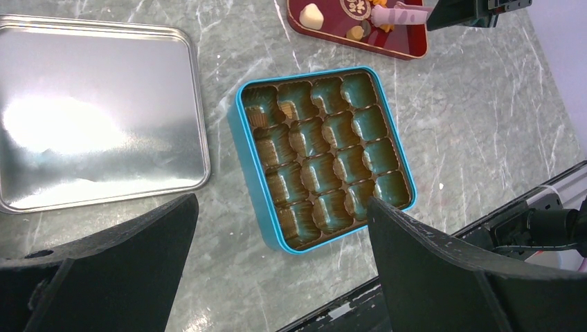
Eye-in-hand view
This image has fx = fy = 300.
Q1. Check: the red tray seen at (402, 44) lies to the left of the end effector? (Y/N)
A1. N.

Q2. how far forward must the claw go to be level with the red tray
A2. 37.8 cm.

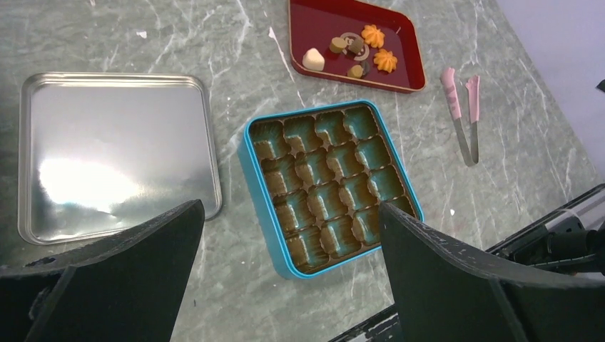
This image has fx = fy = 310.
Q3. Check: the silver tin lid lies to the left of the end effector? (Y/N)
A3. Y.

Q4. how far forward must the claw go to be level with the teal tin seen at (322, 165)
A4. 17.3 cm.

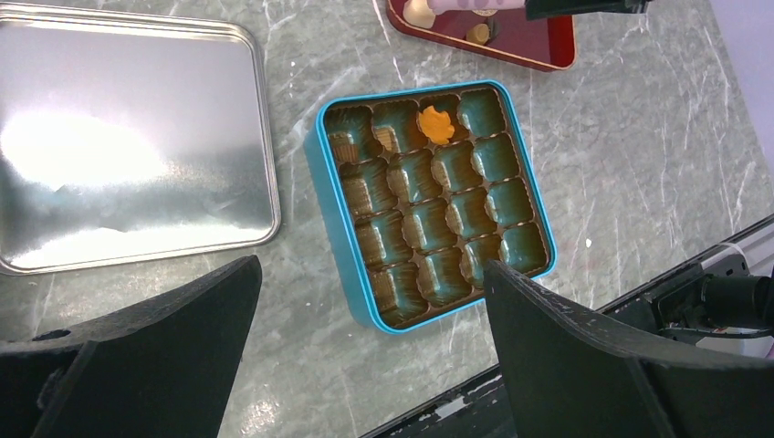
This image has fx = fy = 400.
Q5. Check: the red tray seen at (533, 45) lies to the left of the end effector? (Y/N)
A5. N.

Q6. how far forward must the claw go to be level with the teal tin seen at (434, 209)
A6. 15.2 cm.

